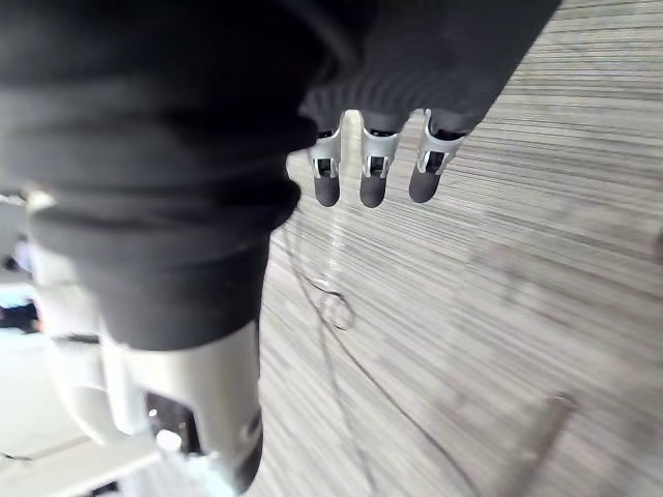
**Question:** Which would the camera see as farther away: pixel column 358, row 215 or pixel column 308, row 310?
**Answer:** pixel column 308, row 310

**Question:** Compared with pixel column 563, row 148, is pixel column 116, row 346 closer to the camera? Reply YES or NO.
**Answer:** YES

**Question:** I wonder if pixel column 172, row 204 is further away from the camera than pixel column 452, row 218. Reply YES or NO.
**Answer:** NO

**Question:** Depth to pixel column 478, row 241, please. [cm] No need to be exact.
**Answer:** 63 cm

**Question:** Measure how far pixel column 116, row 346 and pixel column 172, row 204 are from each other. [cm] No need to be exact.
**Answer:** 4 cm

